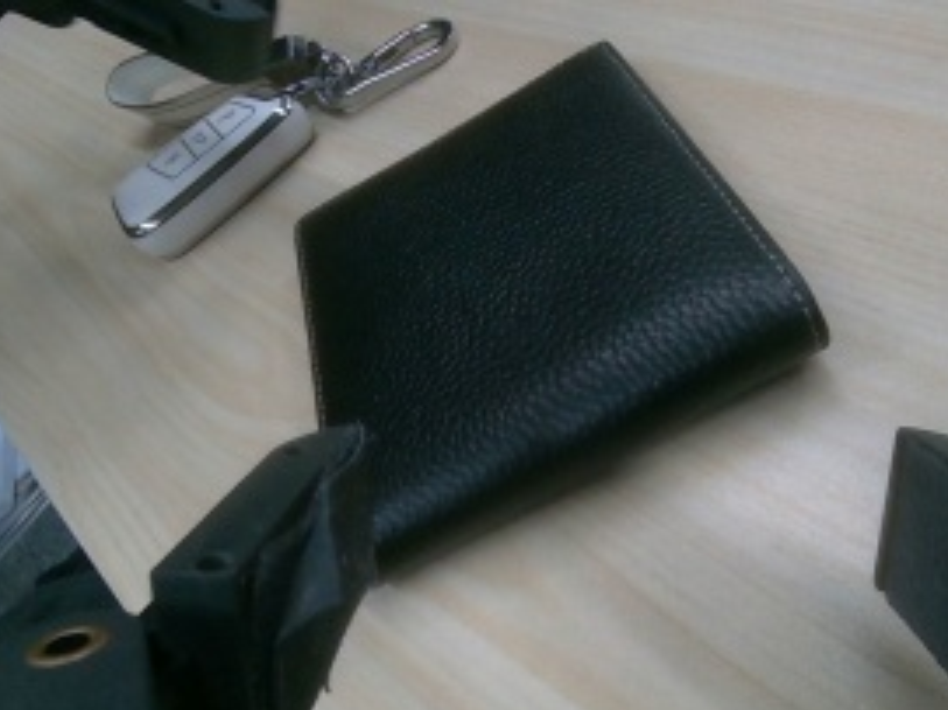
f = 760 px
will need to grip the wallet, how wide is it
9.8 centimetres
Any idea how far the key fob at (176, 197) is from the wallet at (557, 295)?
14.4 centimetres
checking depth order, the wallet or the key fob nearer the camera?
the wallet
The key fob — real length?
6.4 centimetres
